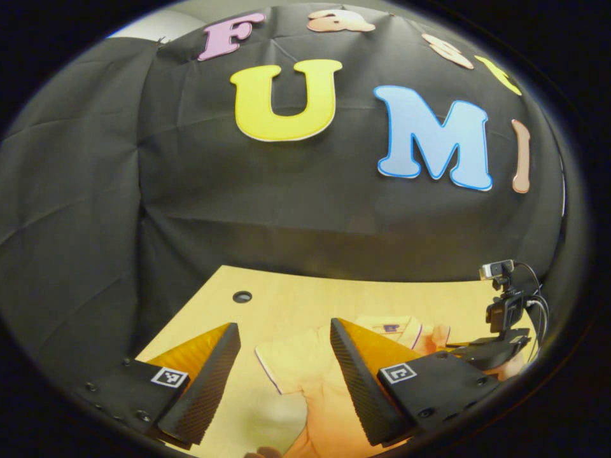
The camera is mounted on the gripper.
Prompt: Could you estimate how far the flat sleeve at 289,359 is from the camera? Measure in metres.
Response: That's 0.35 metres.

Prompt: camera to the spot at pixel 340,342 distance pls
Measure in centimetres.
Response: Its depth is about 11 centimetres.

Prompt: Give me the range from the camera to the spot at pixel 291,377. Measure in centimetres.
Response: Around 30 centimetres.

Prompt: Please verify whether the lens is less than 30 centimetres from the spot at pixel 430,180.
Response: no

